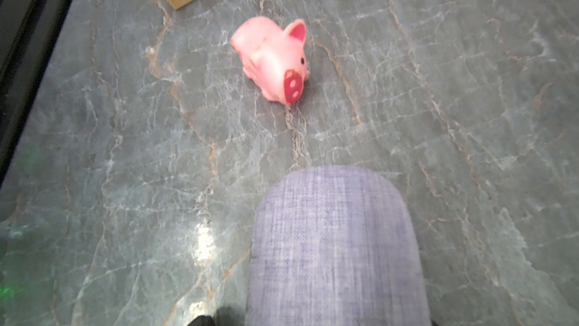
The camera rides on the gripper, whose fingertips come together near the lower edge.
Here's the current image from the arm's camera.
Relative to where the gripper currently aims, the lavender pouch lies 1.0cm to the right and 3.7cm up.
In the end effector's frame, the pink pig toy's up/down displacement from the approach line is 9.5cm up.
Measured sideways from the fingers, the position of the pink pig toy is 1.7cm to the left.
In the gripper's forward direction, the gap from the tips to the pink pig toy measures 6.0cm.
